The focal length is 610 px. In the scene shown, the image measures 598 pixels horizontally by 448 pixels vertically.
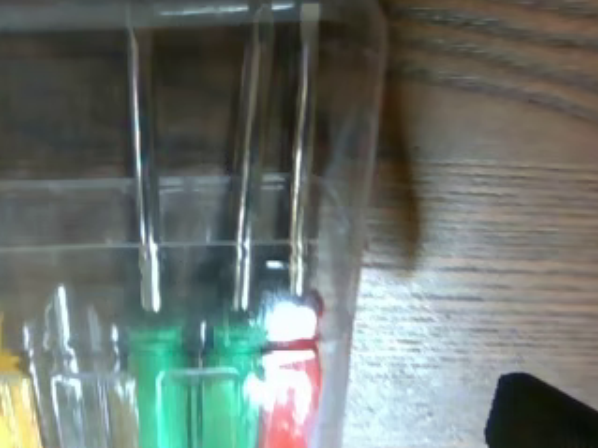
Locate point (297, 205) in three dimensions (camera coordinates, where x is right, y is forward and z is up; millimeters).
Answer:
(-1, 106, 3)

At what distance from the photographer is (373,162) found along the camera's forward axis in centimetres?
10.7

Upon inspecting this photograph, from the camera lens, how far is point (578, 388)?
14.1 cm

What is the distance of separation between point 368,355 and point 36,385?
6.4cm

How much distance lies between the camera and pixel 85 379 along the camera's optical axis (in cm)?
10.2

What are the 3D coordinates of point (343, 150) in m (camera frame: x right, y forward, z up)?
(0.007, 0.105, 0.012)

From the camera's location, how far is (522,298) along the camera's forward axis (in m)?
0.127

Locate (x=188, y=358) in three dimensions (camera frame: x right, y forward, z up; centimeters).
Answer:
(-1.9, 10.4, -2.3)

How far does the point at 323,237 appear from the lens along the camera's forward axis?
0.364ft

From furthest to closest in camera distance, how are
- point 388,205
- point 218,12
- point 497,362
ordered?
point 497,362 → point 388,205 → point 218,12

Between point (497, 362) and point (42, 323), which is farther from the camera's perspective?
point (497, 362)

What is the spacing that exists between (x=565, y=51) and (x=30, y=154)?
88 millimetres

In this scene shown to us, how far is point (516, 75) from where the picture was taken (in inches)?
4.13

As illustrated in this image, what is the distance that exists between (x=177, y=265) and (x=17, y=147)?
33mm

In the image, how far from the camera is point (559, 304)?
5.08 inches

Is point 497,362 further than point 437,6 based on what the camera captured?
Yes

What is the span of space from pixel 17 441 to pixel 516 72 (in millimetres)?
103

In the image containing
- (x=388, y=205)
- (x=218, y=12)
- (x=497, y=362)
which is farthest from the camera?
(x=497, y=362)

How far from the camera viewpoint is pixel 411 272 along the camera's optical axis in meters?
0.119

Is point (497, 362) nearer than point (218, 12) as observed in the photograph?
No

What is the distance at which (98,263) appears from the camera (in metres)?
0.101

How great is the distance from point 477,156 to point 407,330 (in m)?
0.037

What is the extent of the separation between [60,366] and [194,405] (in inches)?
0.95
